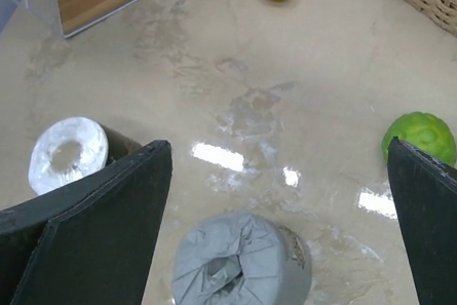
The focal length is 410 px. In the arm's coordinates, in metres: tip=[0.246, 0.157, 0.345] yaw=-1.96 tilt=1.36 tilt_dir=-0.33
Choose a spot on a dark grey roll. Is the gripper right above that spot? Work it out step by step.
Dark grey roll: pixel (240, 274)
Going straight down, the gripper lands at: (360, 250)
Error right in the picture ≈ -0.099 m
Error up in the picture ≈ -0.028 m
Picture right, in the arm's axes = (cos(yaw), sin(yaw)) = (cos(-1.96), sin(-1.96)) = (-0.379, -0.925)
Picture up, in the arm's axes = (-sin(yaw), cos(yaw)) = (0.925, -0.379)
Move = error right · picture right + error up · picture up = -0.099 · (-0.379, -0.925) + (-0.028) · (0.925, -0.379) = (0.012, 0.102) m
Goal = tip + move = (0.246, 0.157) + (0.012, 0.102) = (0.258, 0.259) m
Distance to move = √(0.012² + 0.102²) = 0.103 m
Lined up (within 0.02 m)? 0.103 ≥ 0.02, so no
